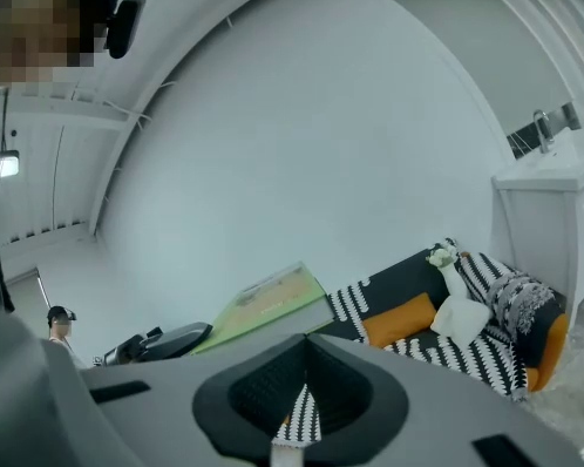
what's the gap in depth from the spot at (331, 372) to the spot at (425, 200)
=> Around 50.3 cm, I think.
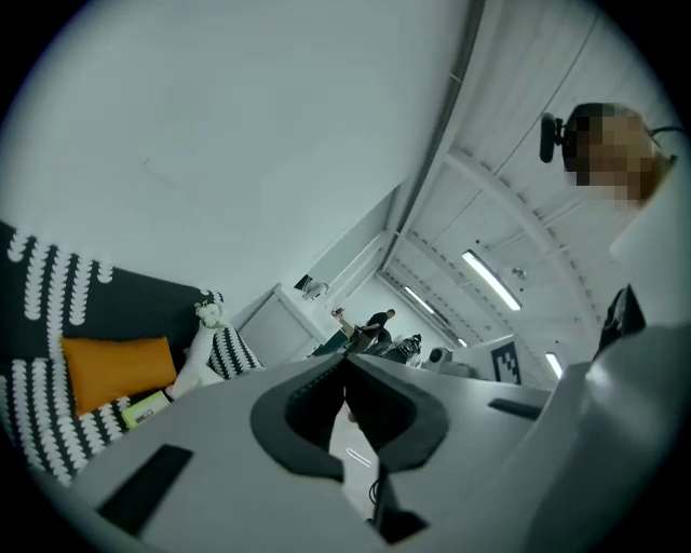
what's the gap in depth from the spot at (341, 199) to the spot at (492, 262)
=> Around 106.3 cm, I think.
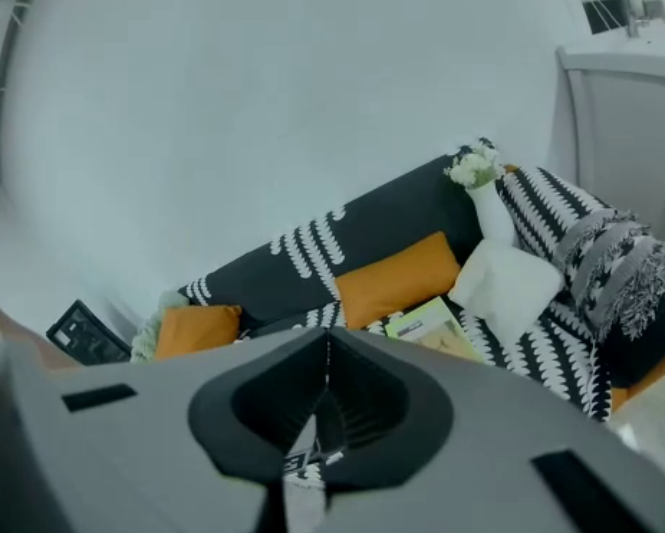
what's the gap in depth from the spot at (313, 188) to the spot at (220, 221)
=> Around 12.4 cm, I think.
